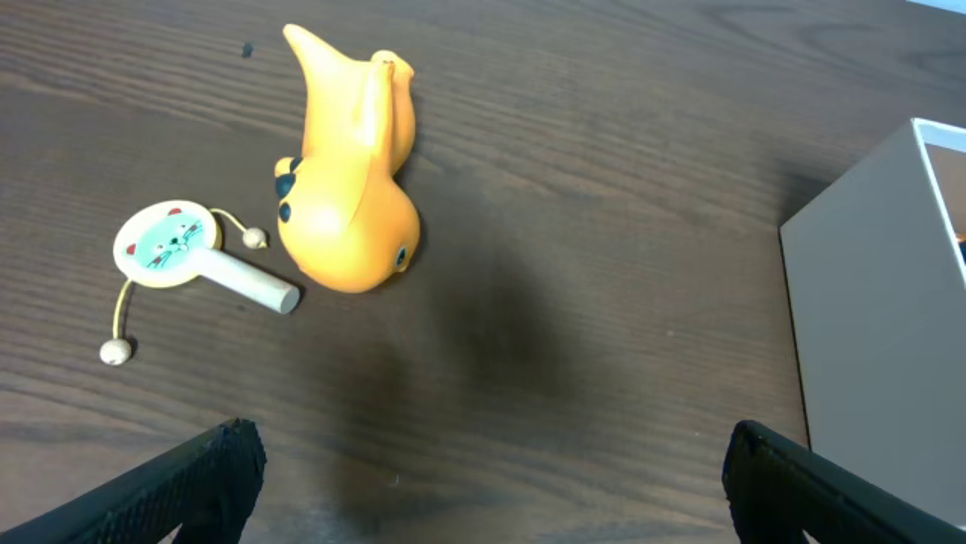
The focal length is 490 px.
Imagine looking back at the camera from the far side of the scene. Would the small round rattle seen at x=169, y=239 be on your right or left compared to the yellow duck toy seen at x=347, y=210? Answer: Right.
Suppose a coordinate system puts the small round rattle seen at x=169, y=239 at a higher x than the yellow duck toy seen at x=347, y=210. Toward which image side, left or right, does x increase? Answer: Left.
